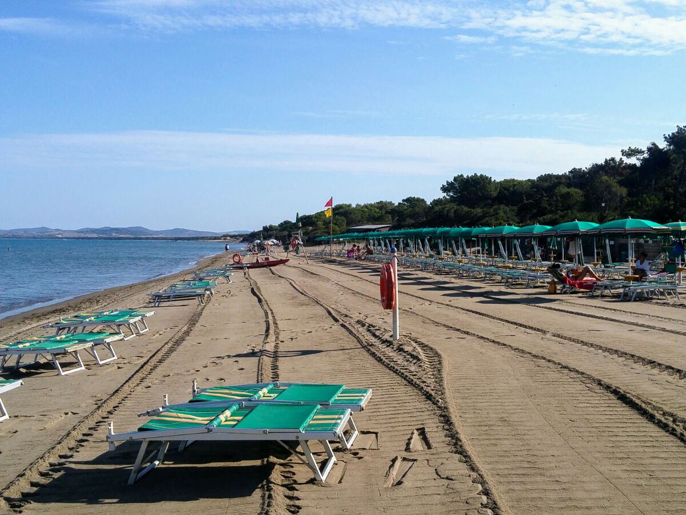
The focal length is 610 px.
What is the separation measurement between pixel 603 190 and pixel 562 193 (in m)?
3.97

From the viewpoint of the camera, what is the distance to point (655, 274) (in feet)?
53.1

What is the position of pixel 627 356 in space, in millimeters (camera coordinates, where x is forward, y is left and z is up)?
(6854, -3251, -1126)

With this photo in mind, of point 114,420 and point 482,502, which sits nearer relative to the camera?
point 482,502

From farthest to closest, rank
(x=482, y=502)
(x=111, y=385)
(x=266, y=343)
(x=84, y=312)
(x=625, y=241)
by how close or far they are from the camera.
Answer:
(x=625, y=241) > (x=84, y=312) > (x=266, y=343) > (x=111, y=385) > (x=482, y=502)

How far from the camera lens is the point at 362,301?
47.8 ft

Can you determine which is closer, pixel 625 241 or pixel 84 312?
pixel 84 312

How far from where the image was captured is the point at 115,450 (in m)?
4.66

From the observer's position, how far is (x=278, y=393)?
4.99 meters

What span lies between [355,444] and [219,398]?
3.72 feet

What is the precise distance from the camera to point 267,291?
18798 mm

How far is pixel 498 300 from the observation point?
45.3 feet

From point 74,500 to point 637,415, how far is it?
4.11 meters

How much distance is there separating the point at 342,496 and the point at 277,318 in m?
8.57

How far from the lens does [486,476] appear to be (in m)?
3.76

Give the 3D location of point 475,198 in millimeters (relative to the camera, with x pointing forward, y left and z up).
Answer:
(55999, -12251, 5465)

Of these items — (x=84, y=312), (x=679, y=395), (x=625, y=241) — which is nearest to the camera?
(x=679, y=395)

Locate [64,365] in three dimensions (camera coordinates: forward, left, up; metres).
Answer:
(8.44, 3.79, -1.47)

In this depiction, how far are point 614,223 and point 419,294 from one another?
5696mm

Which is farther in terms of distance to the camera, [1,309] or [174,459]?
[1,309]

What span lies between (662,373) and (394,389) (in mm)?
2691

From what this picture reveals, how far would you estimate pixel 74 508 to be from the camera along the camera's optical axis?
371 centimetres

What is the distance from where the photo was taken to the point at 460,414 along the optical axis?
502 centimetres
